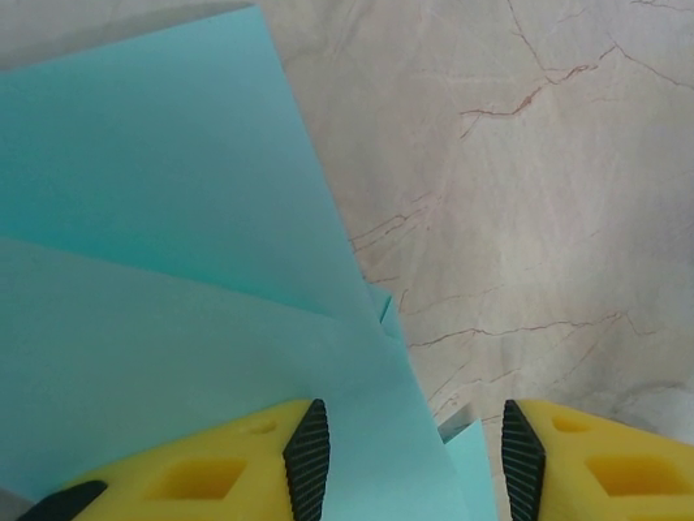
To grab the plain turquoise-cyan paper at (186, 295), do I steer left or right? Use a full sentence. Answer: Measured against the claw, the plain turquoise-cyan paper at (186, 295) lies left.
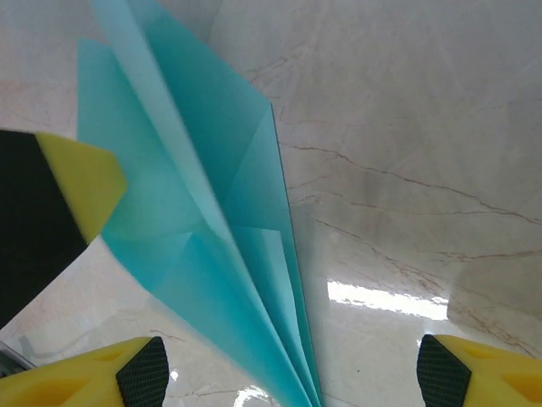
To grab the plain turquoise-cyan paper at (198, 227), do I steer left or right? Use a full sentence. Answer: Measured against the claw, the plain turquoise-cyan paper at (198, 227) lies left.
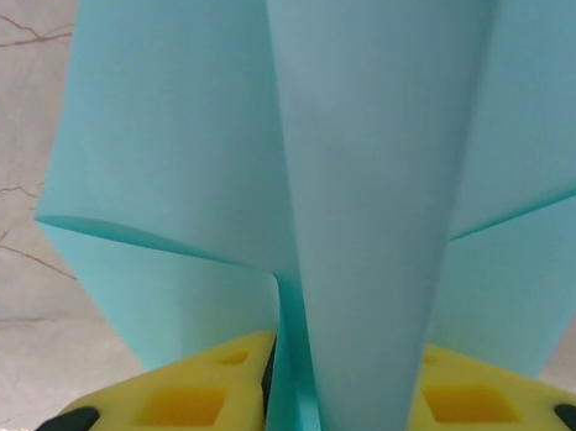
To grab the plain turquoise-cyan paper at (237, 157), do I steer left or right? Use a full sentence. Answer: Measured against the claw, the plain turquoise-cyan paper at (237, 157) lies left.
